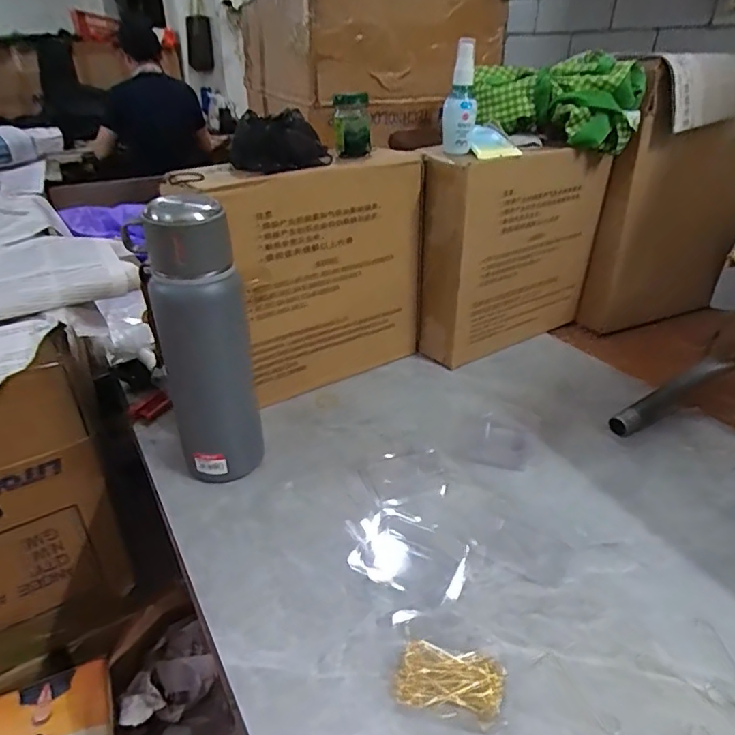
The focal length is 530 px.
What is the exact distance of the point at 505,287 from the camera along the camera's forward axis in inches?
29.27

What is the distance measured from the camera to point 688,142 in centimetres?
75.7

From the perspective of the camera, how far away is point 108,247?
675 mm

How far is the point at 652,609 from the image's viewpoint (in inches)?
16.62

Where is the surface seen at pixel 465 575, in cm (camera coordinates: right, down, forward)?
(8.2, 17.5, 44.7)

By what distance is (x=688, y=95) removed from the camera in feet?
2.252

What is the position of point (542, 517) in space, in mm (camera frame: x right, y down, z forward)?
(167, 144, 509)

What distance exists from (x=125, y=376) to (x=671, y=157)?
81.5cm

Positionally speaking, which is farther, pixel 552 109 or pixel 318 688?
pixel 552 109

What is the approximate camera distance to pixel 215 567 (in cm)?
45.9

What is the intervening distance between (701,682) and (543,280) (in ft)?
1.753

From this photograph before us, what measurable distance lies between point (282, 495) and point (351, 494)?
6.9 cm

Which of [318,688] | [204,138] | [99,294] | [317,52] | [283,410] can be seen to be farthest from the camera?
[204,138]

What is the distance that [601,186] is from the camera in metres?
0.753

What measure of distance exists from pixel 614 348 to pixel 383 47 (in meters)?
0.571

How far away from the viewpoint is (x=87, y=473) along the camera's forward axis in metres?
0.649

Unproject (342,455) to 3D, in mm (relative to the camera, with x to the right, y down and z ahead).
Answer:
(-27, 97, 586)

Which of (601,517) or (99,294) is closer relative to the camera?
(601,517)

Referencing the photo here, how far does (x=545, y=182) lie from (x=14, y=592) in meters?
0.854

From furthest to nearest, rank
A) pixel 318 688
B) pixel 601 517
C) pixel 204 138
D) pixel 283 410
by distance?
pixel 204 138, pixel 283 410, pixel 601 517, pixel 318 688

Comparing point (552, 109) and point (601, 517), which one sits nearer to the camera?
point (601, 517)

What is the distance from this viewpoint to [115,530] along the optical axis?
69.6 cm

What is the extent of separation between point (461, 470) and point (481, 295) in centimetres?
26.7
